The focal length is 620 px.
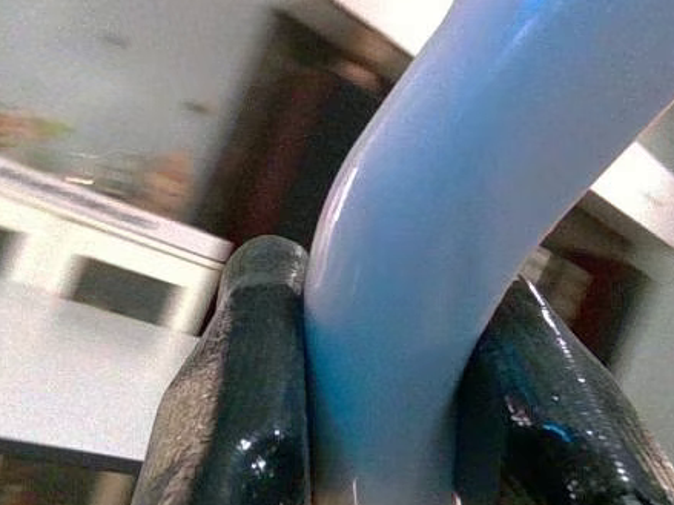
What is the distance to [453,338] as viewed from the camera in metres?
0.07

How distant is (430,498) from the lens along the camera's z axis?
0.08 metres

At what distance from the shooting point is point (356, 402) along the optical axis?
71 mm

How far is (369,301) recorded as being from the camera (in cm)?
6.6

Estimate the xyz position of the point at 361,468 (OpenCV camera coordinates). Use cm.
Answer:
(0.3, 2.5, 7.5)

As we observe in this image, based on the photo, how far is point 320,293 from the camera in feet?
0.23

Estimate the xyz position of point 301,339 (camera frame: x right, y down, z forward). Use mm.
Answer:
(-4, 10, 73)

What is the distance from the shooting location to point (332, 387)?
0.07 meters

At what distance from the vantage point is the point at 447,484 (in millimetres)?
77

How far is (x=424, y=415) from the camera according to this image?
72 mm

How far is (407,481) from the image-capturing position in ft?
0.25
